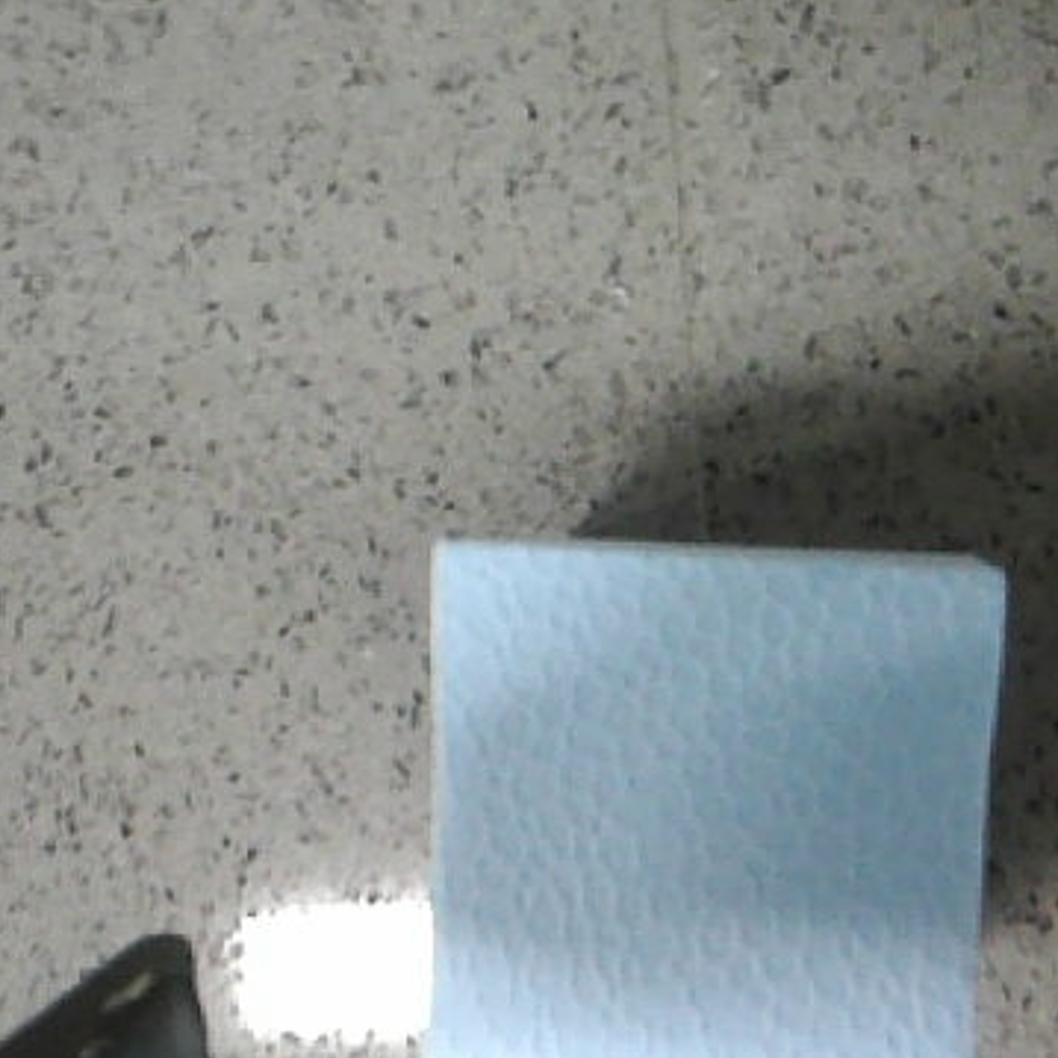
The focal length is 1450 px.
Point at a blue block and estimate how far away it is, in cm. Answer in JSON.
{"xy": [711, 755], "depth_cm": 15.0}
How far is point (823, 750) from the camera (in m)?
0.149
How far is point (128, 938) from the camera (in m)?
0.227
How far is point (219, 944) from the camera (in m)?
0.226
